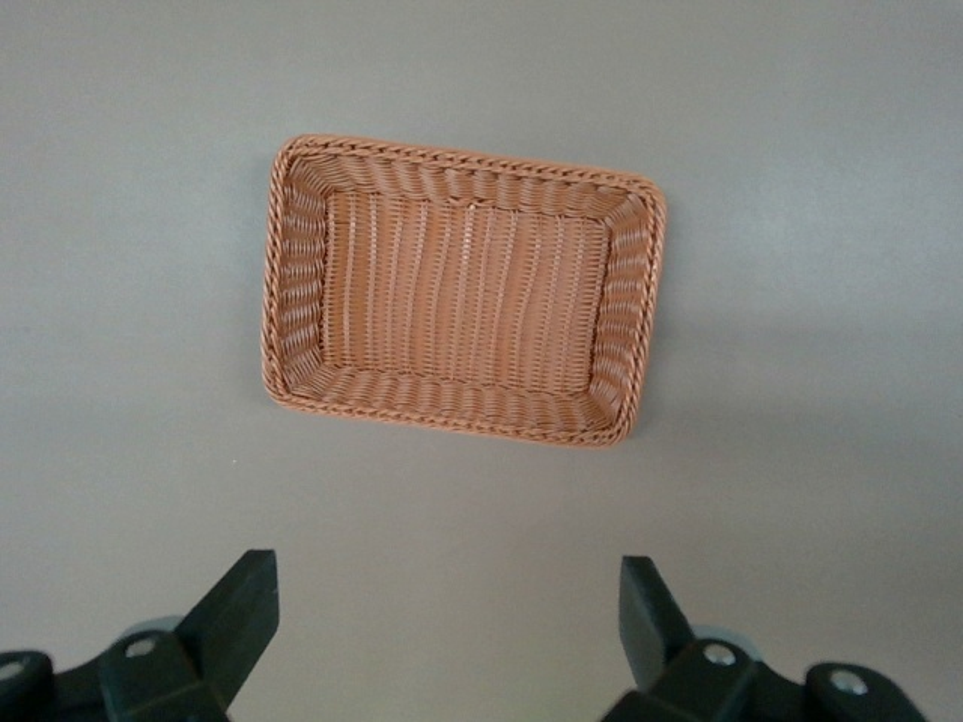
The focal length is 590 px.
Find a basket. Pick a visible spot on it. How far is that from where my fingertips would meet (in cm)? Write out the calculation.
Where the fingertips would meet: at (449, 587), depth ≈ 16.4 cm
Basket: at (453, 289), depth ≈ 57.2 cm
Forward = object depth - fingertip depth = 57.2 - 16.4 = 40.8 cm
Right of the fingertips ≈ -2.2 cm
Down from the fingertips ≈ -13.9 cm
Straight-line distance = sqrt(forward^2 + right^2 + down^2) = sqrt(40.8^2 + (-2.2)^2 + (-13.9)^2) = 43.2 cm
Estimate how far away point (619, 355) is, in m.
0.543
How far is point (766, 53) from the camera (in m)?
0.537
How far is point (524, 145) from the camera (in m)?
0.554
